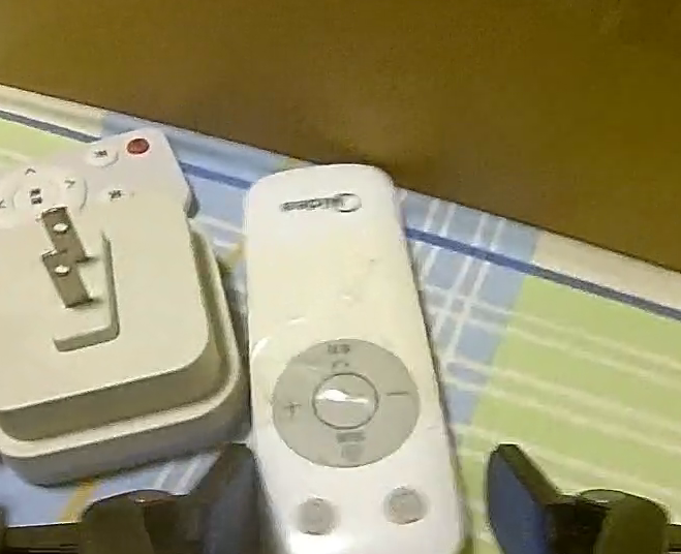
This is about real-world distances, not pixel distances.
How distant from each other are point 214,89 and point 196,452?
10.5 cm

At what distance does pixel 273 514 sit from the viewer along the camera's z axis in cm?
15.2

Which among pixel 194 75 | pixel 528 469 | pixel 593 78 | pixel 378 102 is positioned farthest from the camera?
pixel 194 75

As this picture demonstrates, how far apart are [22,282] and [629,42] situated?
0.15 metres

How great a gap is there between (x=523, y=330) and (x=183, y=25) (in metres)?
0.12

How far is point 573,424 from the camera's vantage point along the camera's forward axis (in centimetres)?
17.5

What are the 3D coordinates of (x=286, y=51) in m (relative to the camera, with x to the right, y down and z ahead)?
(-0.014, -0.059, 0.195)

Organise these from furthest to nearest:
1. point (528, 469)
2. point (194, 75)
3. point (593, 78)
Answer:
1. point (194, 75)
2. point (593, 78)
3. point (528, 469)

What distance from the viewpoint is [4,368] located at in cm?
16.0

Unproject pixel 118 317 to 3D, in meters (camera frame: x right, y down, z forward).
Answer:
(-0.049, 0.009, 0.168)

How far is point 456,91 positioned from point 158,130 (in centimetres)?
10.7

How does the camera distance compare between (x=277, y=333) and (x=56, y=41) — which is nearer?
(x=277, y=333)

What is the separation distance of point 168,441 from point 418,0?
0.11 m

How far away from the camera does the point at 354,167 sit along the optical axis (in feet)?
0.70

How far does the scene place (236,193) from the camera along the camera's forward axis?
225 mm

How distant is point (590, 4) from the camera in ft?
0.48

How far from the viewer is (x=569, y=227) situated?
7.99 inches

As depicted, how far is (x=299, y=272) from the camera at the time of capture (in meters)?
0.19

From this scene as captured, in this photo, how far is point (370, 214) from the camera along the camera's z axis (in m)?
0.20

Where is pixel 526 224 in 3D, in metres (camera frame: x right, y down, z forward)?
(0.052, -0.015, 0.211)

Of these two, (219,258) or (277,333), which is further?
(219,258)

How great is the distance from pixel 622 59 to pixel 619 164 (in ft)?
0.10
